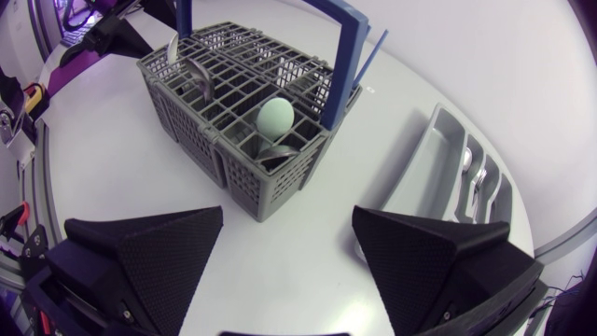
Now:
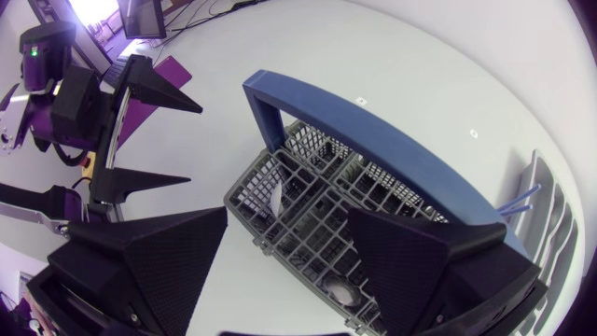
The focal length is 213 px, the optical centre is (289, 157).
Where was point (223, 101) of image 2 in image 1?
hidden
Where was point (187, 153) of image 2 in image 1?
[117, 85]
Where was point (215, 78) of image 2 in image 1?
[155, 39]
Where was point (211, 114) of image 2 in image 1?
hidden
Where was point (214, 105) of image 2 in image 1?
hidden
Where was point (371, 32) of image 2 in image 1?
[293, 21]
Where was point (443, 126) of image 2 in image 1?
hidden
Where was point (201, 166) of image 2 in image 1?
[125, 92]
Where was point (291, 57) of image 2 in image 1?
hidden
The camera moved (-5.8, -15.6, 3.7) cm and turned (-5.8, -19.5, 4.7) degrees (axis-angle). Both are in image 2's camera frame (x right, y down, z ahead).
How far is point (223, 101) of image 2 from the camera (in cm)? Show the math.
In image 1: hidden, so can't triangulate
Depth by eye ≈ 41.5 cm
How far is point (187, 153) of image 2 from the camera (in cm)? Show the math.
In image 1: (117, 85)
Lens distortion: too large to triangulate
Depth by eye ≈ 36.9 cm
